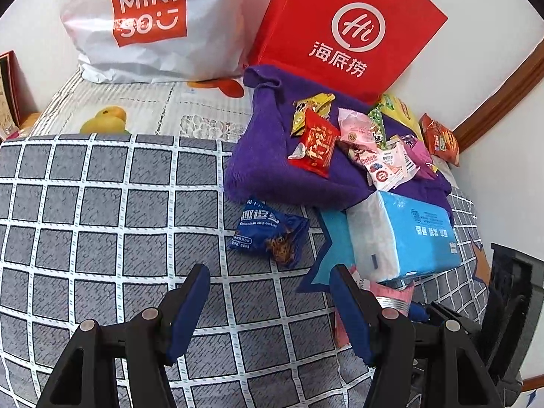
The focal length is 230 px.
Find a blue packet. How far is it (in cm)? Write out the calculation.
Location: (264, 230)
Endpoints: (263, 254), (278, 211)
Size in pixels = √((278 - 263)² + (254 - 211)²) = 46 px
Real size ≈ 3.9 cm
Depth = focal length · real size / size in pixels = 230 · 3.9 / 46 = 19.5 cm
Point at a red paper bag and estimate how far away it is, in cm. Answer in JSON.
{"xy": [345, 24], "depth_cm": 22.7}
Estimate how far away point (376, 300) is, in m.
0.081
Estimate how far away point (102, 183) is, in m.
0.158
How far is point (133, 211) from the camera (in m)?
0.163
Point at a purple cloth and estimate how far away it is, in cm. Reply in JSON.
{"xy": [260, 171], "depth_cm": 19.0}
